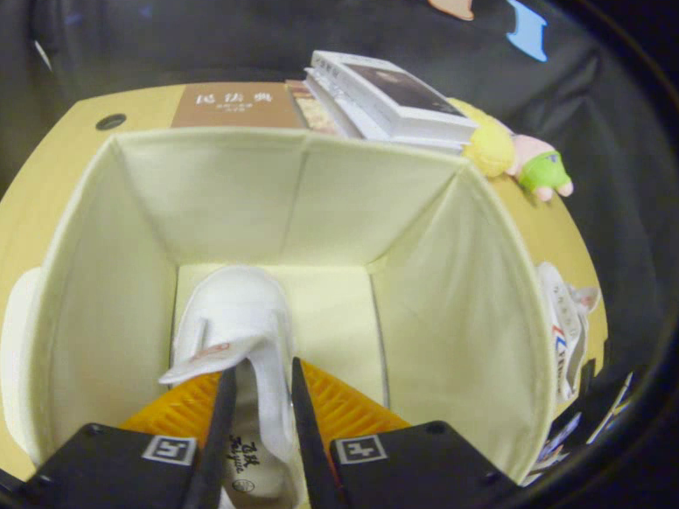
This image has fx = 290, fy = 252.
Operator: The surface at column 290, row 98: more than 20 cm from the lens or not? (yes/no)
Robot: yes
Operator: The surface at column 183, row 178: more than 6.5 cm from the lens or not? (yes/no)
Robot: yes
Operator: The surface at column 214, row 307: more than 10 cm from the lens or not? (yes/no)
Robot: yes
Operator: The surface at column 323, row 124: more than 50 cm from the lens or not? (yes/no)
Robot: no
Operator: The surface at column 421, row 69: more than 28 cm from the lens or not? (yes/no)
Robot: yes
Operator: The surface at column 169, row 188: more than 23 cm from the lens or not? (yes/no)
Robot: no
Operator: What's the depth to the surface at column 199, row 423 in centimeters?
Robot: I'd say 7.2 cm.
